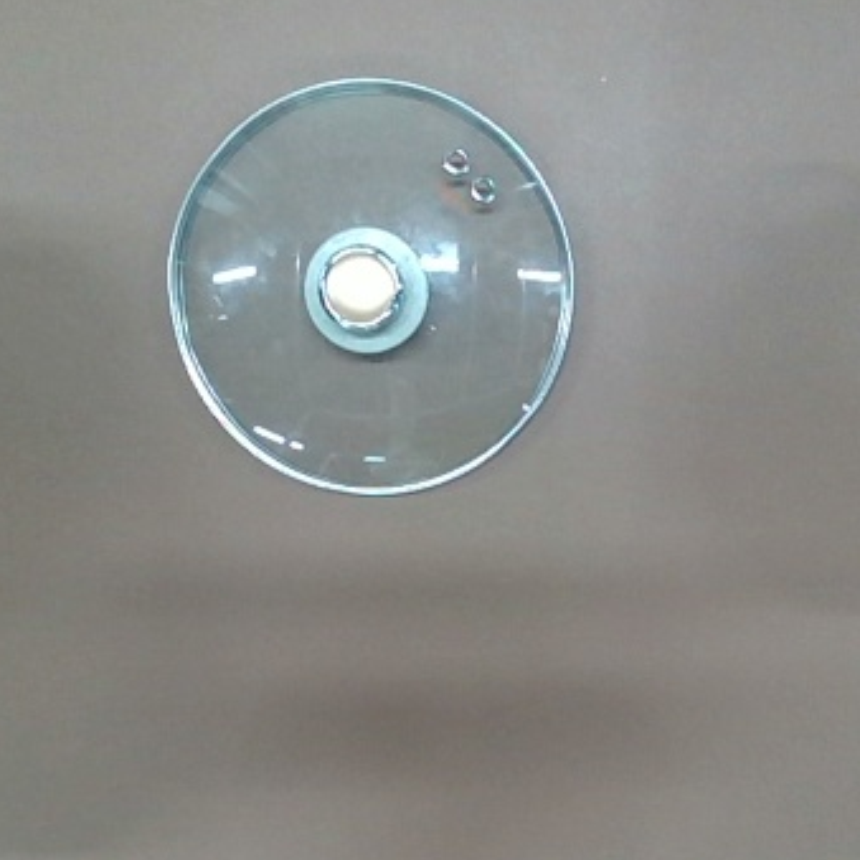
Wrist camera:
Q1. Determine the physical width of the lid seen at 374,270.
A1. It's about 0.237 meters across.

